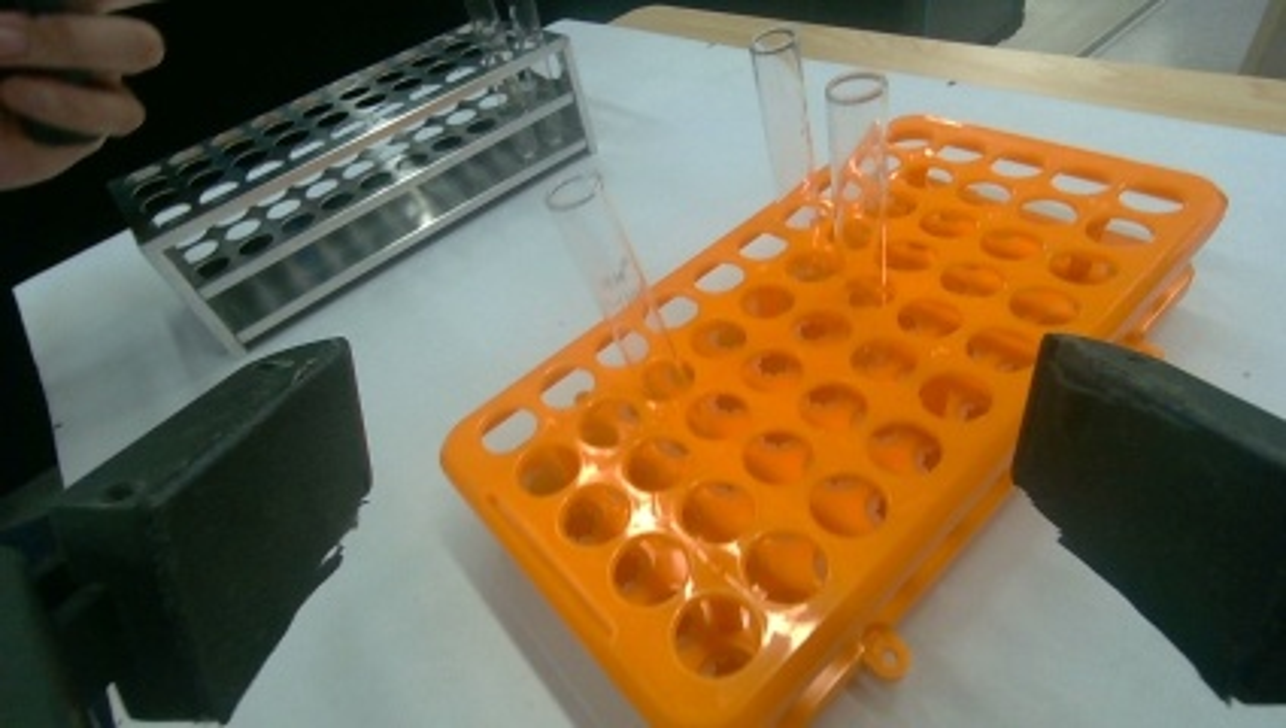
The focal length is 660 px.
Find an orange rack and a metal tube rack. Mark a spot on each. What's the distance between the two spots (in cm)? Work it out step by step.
Orange rack: pixel (729, 520), depth: about 16.6 cm
Metal tube rack: pixel (256, 229), depth: about 34.3 cm
Offset across the image: about 24.9 cm
Depth offset = 34.3 - 16.6 = 17.7 cm
Distance = sqrt(offset across the image^2 + depth offset^2) = sqrt(24.9^2 + 17.7^2) = 30.5 cm
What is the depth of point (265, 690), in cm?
20.8
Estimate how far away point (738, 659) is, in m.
0.142
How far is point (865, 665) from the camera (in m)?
0.165
